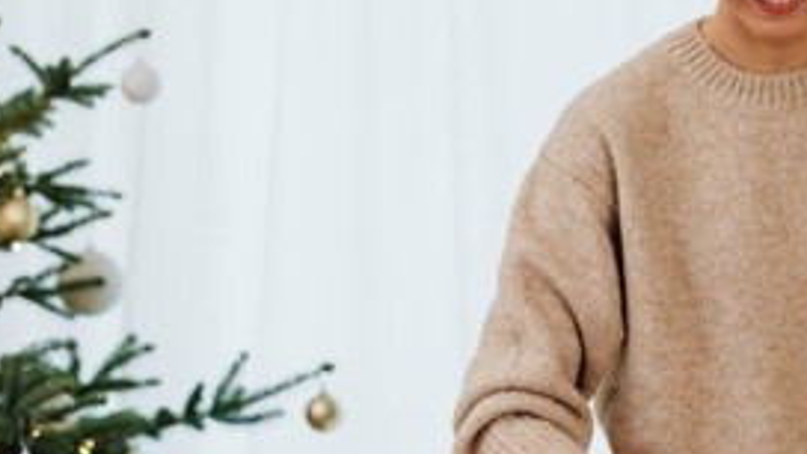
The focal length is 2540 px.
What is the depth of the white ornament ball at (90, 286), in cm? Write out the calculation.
Edges: (90, 248), (90, 316)
Physical size ≈ 9.1 cm
Size in the image = 316 − 248 = 68 px
Depth = focal length × physical size ÷ size in the image = 2540 × 9.1 ÷ 68 = 339.9 cm
